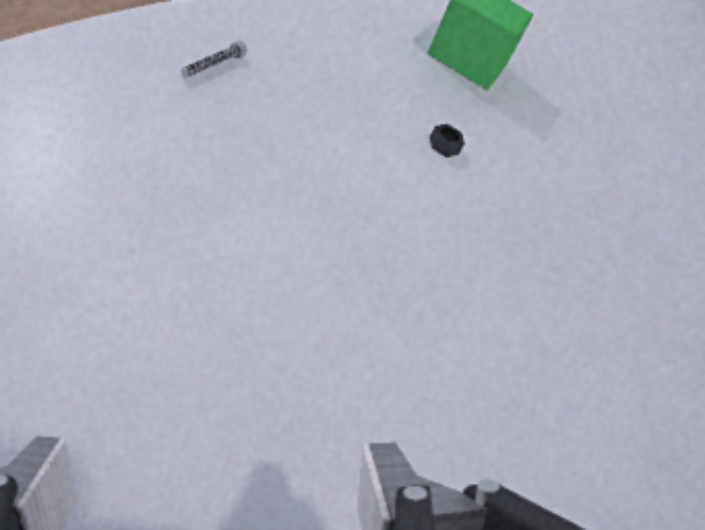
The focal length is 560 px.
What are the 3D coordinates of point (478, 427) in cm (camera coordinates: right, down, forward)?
(5.0, 6.2, 20.8)

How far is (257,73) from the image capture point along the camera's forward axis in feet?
0.942

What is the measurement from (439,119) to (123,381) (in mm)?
221

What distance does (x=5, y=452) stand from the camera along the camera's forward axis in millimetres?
149

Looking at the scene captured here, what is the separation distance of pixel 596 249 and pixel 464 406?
5.25 inches

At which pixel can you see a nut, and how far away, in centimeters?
[447,135], 29.7 centimeters

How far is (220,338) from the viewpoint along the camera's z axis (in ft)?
0.647

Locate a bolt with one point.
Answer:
(209, 63)

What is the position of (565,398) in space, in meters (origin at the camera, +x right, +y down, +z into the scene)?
(0.093, 0.057, 0.228)

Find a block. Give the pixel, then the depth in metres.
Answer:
[478, 34], 0.319 metres

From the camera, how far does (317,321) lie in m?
0.213

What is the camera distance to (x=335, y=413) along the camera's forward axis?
0.639ft

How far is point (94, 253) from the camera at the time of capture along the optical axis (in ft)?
0.655

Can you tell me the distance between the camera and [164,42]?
282mm

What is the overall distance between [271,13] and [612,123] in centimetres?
25.3

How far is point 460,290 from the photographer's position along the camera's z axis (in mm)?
243
